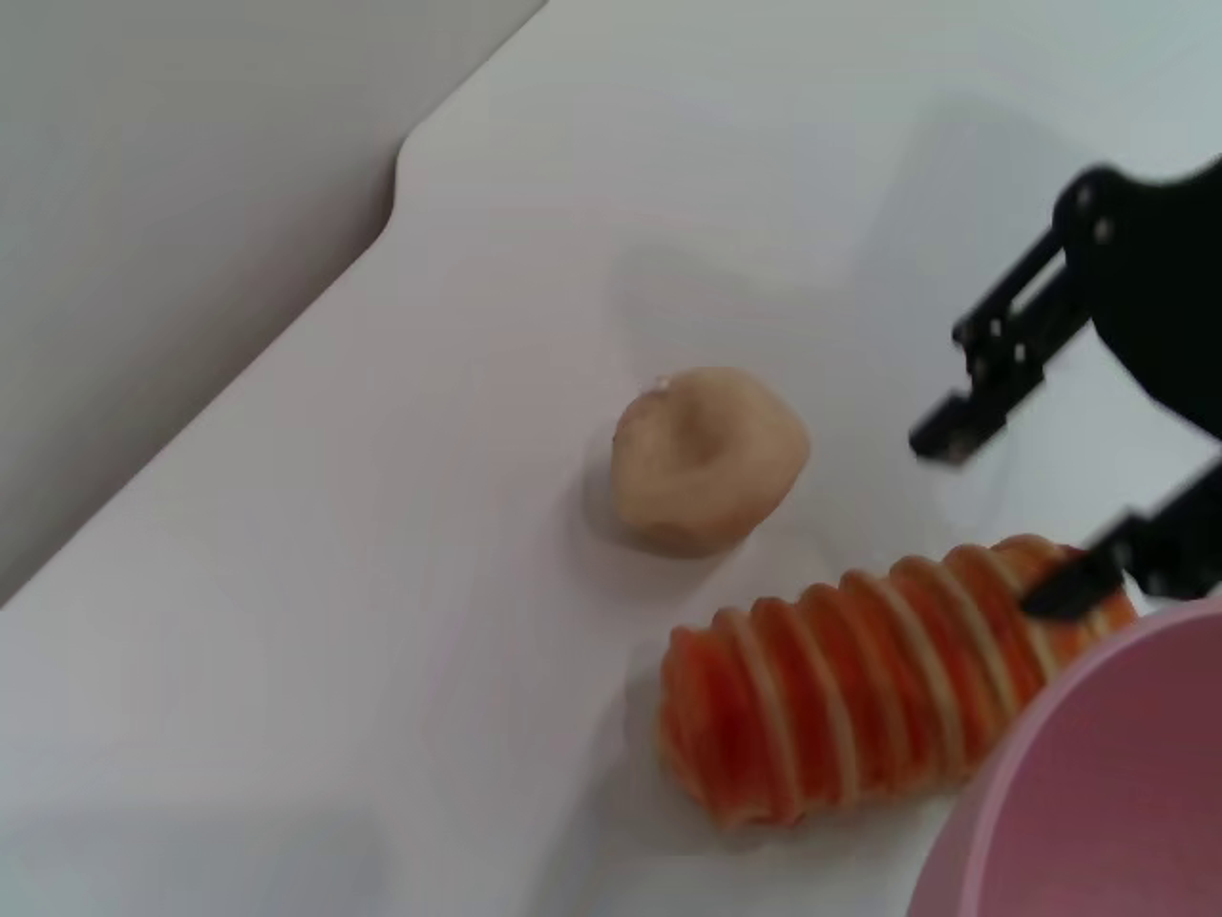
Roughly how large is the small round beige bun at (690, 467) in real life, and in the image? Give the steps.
Real size ≈ 5.8 cm
Endpoints: (630, 528), (768, 391)
Apparent size = √((768 - 630)² + (528 - 391)²) = 194 px
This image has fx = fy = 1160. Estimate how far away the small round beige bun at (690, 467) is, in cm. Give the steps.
Distance = focal length · real size / apparent size = 1160 · 5.8 / 194 = 34.7 cm
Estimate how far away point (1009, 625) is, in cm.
29.0
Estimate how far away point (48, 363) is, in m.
0.347
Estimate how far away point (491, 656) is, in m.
0.342
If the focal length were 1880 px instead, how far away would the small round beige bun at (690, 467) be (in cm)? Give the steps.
Distance = focal length · real size / apparent size = 1880 · 5.8 / 194 = 56.2 cm
